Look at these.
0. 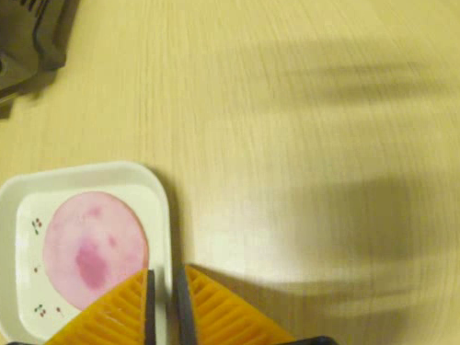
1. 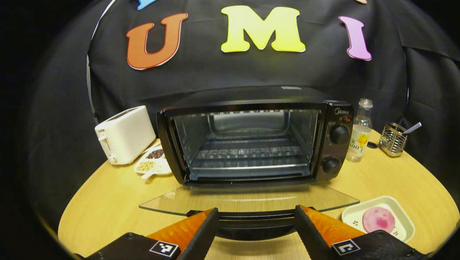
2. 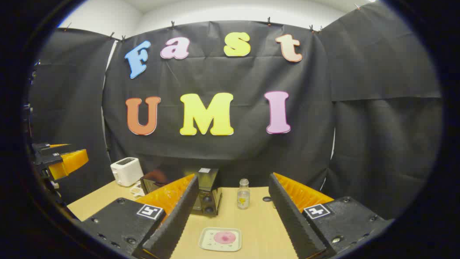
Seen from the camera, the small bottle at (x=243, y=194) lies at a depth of 576 mm.
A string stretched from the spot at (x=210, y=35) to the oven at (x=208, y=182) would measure 1125 mm.
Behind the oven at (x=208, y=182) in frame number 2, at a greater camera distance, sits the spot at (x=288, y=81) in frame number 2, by 287 mm.
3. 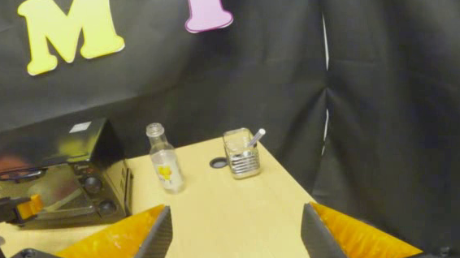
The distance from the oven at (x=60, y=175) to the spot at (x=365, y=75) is 910 mm.
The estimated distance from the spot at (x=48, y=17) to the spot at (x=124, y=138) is 538 mm.
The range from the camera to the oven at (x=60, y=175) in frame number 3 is 432 mm.
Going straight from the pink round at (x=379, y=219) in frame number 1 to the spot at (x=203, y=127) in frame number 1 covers 456 mm.
